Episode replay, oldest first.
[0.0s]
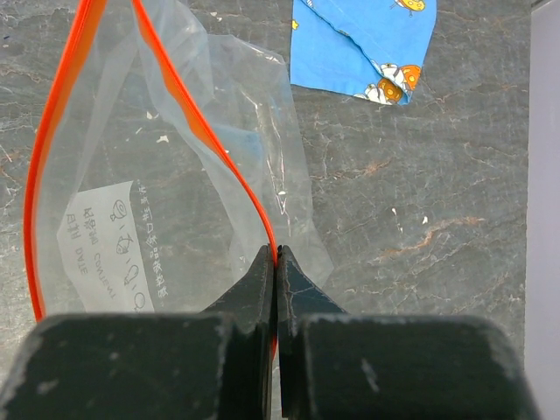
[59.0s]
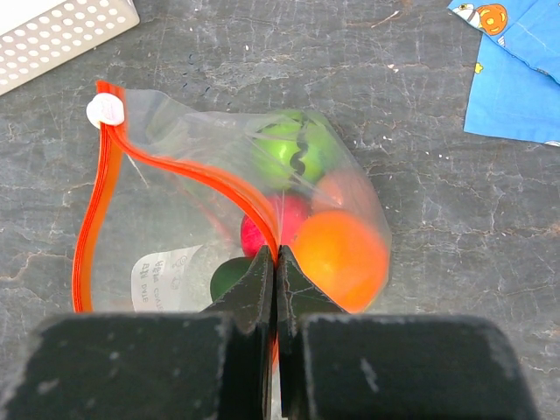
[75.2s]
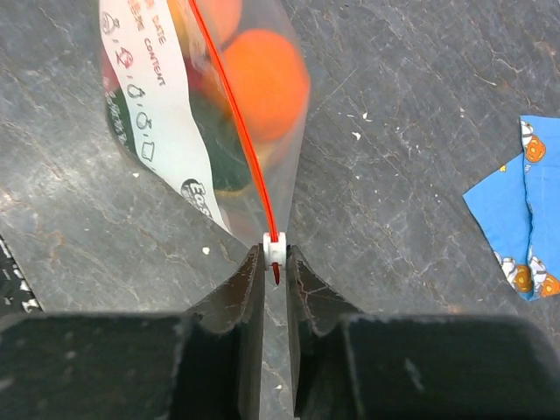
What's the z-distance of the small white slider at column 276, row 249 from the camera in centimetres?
13.3 centimeters

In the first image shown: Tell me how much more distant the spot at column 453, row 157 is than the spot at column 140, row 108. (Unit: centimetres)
13.1 centimeters

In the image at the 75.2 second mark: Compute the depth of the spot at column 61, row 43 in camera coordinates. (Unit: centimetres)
31.1 centimeters

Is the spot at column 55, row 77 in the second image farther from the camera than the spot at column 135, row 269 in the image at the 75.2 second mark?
yep

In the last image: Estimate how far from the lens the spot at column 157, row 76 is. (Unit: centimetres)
15.0 centimeters

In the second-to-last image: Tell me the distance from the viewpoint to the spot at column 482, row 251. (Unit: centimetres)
34.8 centimeters

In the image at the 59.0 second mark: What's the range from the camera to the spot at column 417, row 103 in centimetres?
36.2 centimeters

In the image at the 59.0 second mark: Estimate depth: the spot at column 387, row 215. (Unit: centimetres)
36.1 centimeters

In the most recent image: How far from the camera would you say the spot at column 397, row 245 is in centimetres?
38.0 centimeters

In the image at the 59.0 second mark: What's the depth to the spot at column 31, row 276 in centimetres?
40.8 centimeters

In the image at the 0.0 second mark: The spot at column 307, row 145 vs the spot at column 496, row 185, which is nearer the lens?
the spot at column 307, row 145

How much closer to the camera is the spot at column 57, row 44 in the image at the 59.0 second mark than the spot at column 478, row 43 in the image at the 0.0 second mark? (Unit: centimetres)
9.5 centimeters

